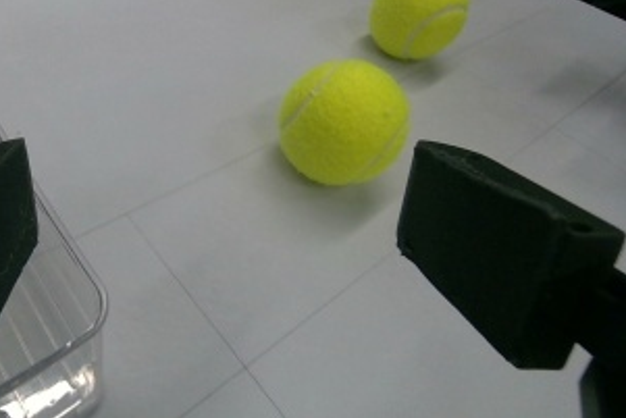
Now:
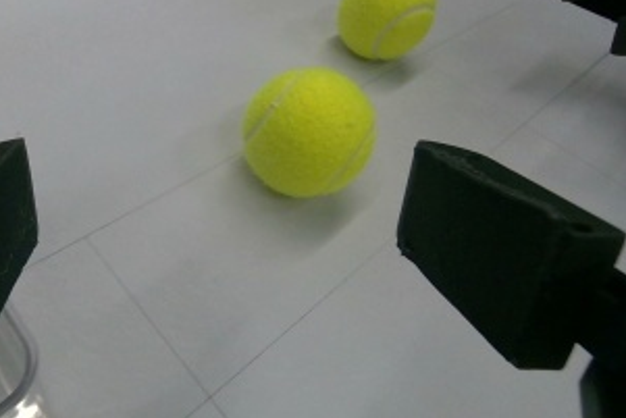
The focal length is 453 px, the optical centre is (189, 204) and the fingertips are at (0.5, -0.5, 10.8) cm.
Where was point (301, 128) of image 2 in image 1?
[339, 116]
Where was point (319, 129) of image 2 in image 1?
[356, 118]
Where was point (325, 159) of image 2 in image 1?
[361, 146]
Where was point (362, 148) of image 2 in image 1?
[397, 138]
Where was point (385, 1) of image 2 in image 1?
[419, 0]
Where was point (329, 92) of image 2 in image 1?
[367, 82]
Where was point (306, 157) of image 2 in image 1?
[343, 144]
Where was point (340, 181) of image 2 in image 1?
[374, 170]
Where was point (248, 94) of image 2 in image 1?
[283, 86]
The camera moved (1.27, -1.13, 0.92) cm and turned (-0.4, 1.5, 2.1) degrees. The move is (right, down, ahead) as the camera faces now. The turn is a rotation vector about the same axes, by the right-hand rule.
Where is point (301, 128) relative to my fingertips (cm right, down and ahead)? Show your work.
Match in image 1: (339, 116)
Lens distortion: small
Corrected for the turn = (339, 116) rotated by (0.4, -1.5, -2.1) degrees = (323, 108)
Shift in x = 323 − 301 = 22 px
Pixels from centre = 323 − 189 = 134 px
Depth = (focal length × move right − pixels from centre × move ahead) / shift = (453 × 1.27 − 134 × 0.92) / 22 = (575.31 − 123.28) / 22 = 452.03 / 22 = 20.5 cm
Right of the camera = (x − centre x) × depth / focal length = (301 − 189) × 20.5 / 453 = 5.1 cm
Down from the camera = (y − centre y) × depth / focal length = (128 − 204) × 20.5 / 453 = -3.4 cm
From the fingertips = (right, down, depth) − fingertips = (5.1, -3.4, 20.5) − (0.5, -0.5, 10.8) = (4.6, -2.9, 9.7) cm
Would the fingertips close on that exact spot? no
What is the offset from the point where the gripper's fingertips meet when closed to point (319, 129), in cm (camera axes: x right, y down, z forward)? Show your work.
Match in image 1: (356, 118)
Lens distortion: small
Corrected for the turn = (356, 118) rotated by (0.4, -1.5, -2.1) degrees = (340, 110)
Shift in x = 340 − 319 = 21 px
Pixels from centre = 340 − 189 = 151 px
Depth = (focal length × move right − pixels from centre × move ahead) / shift = (453 × 1.27 − 151 × 0.92) / 21 = (575.31 − 138.92) / 21 = 436.39 / 21 = 20.8 cm
Right of the camera = (x − centre x) × depth / focal length = (319 − 189) × 20.8 / 453 = 6.0 cm
Down from the camera = (y − centre y) × depth / focal length = (129 − 204) × 20.8 / 453 = -3.4 cm
From the fingertips = (right, down, depth) − fingertips = (6.0, -3.4, 20.8) − (0.5, -0.5, 10.8) = (5.5, -2.9, 10.0) cm
Would the fingertips close on that exact spot? no
